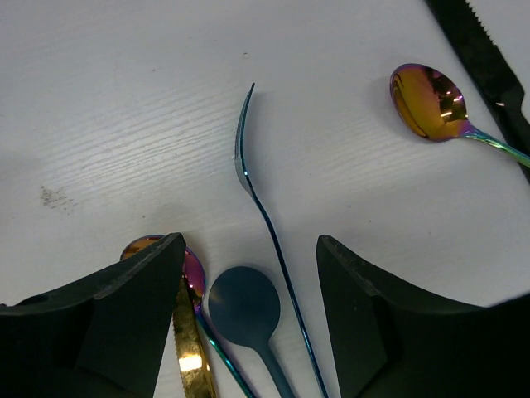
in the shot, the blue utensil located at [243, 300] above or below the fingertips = below
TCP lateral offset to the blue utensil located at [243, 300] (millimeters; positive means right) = -5
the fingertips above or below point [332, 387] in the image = above
